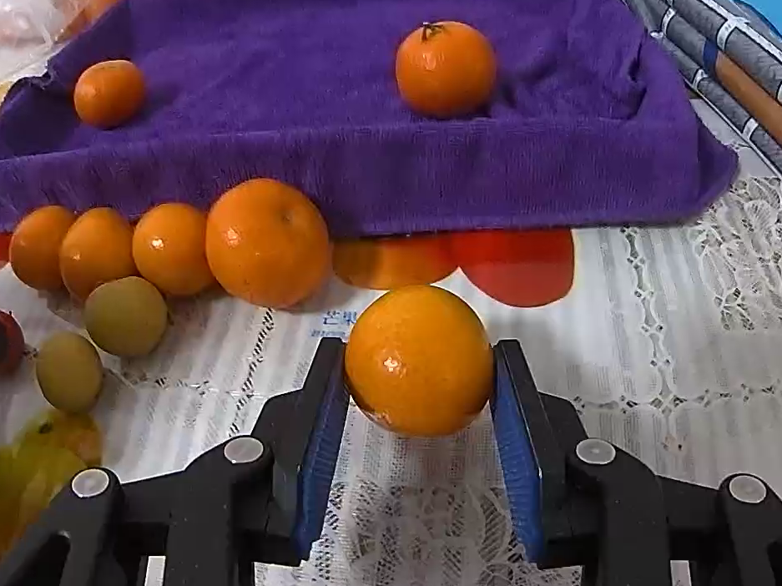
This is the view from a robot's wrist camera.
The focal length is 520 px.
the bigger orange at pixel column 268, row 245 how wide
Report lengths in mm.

38 millimetres

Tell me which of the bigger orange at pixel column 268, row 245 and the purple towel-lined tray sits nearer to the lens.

The bigger orange

